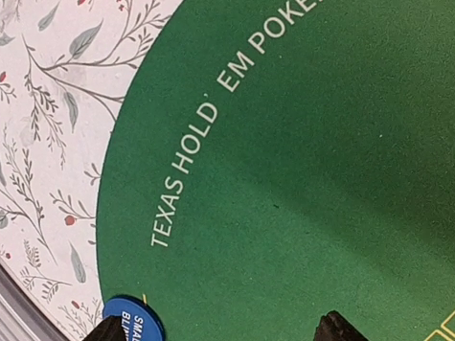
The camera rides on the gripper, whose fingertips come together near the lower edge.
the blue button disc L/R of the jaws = Left.
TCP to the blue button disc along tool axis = 6.5 centimeters.
